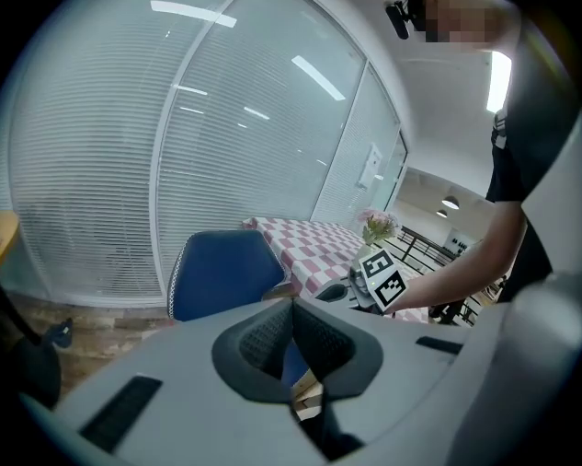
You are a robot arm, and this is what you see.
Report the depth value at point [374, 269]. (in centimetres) Maybe 22.5 cm.
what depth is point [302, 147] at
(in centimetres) 86.5 cm from the camera.
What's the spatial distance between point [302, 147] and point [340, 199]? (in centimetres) Looks like 70.9 cm.
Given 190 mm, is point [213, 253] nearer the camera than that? Nope
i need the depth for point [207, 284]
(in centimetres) It's 41.7 cm away.
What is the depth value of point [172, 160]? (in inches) Its depth is about 19.6 in.
